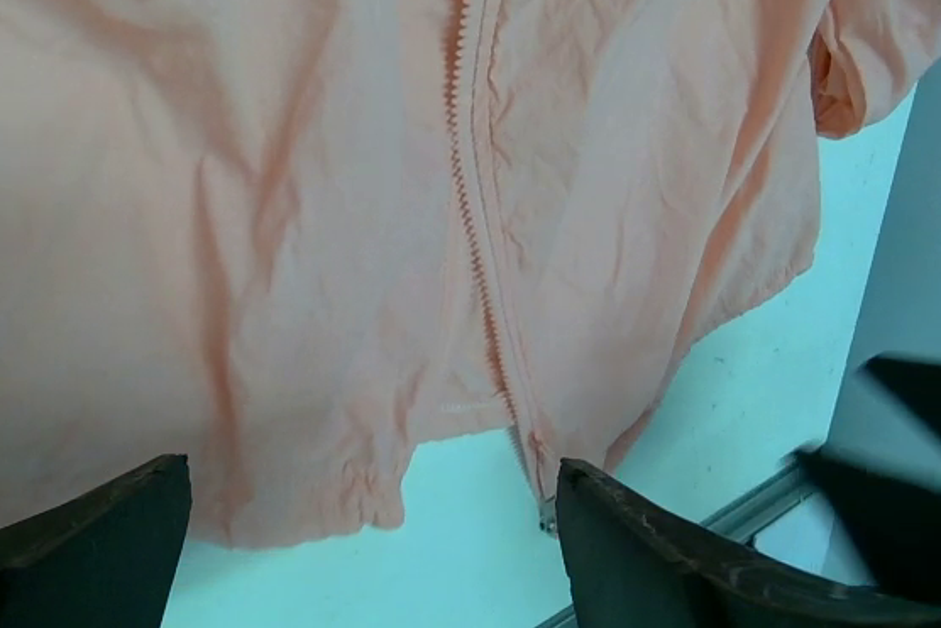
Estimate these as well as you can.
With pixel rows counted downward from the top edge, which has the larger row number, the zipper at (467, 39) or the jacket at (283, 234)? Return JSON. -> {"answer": "the jacket"}
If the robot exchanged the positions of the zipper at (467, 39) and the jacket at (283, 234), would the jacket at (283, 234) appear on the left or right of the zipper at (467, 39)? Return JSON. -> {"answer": "right"}
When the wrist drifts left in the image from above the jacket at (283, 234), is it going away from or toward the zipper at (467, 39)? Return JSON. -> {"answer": "away from"}
